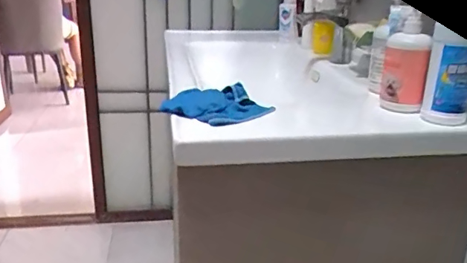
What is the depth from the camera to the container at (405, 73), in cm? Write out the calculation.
Edge pixels: (411, 33), (399, 112)
Actual span parallel to the image plane ≈ 13.9 cm
Apparent span = √((411 − 399)² + (112 − 33)²) = 80 px
Focal length ≈ 450 px
Distance from the camera = focal length × actual span / apparent span = 450 × 13.9 / 80 = 78.2 cm
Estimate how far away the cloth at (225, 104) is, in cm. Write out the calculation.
Edge pixels: (160, 106), (275, 109)
Actual span parallel to the image plane ≈ 18.7 cm
Apparent span = √((275 − 160)² + (109 − 106)²) = 115 px
Distance from the camera = focal length × actual span / apparent span = 450 × 18.7 / 115 = 73.2 cm
